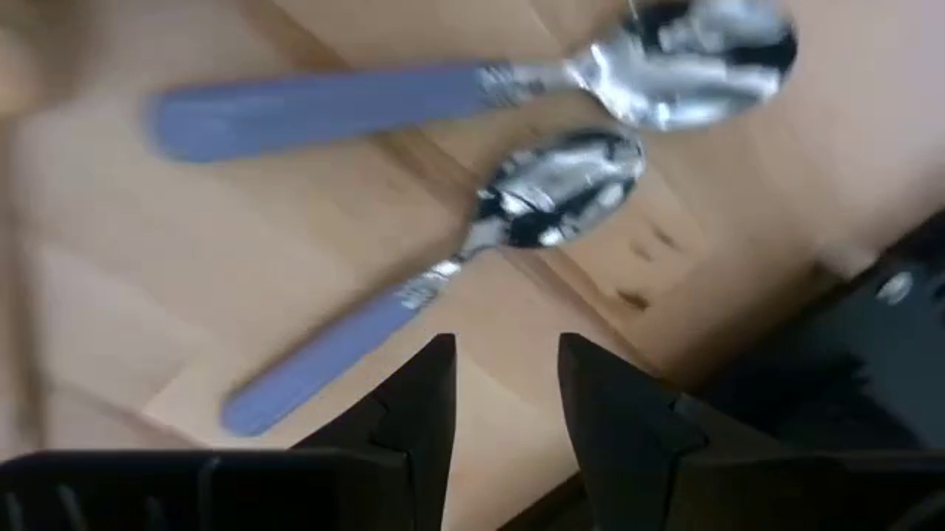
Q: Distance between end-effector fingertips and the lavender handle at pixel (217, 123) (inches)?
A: About 3.6 inches from the lavender handle at pixel (217, 123).
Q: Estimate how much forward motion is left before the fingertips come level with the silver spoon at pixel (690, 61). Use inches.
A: Approx. 1.8 inches.
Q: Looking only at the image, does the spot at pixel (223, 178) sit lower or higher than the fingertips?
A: In the image, the spot at pixel (223, 178) appears higher than the fingertips.
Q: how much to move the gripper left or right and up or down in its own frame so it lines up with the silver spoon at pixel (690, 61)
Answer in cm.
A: To center the silver spoon at pixel (690, 61) on the tool axis, the gripper moves 4.9 centimetres to the right and 6.3 centimetres up.
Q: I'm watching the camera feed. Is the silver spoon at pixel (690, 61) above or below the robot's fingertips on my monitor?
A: In the photo, the silver spoon at pixel (690, 61) is above the robot's fingertips.
